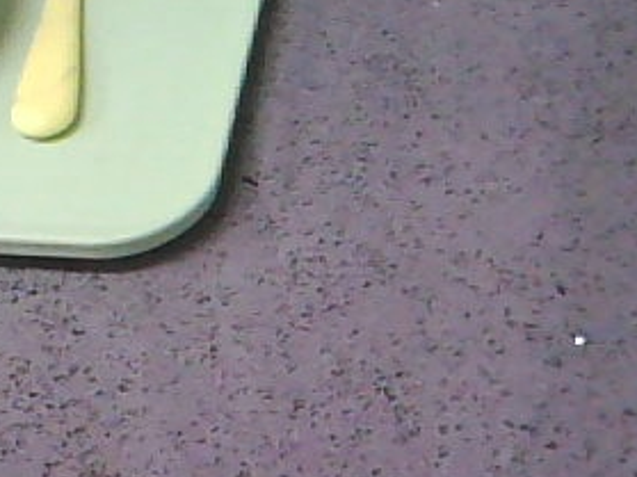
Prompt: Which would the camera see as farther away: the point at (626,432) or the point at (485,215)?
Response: the point at (485,215)

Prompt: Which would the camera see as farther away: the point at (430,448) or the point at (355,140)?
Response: the point at (355,140)

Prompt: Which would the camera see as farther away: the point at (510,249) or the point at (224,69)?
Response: the point at (224,69)

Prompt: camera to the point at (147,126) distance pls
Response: 37.2 centimeters

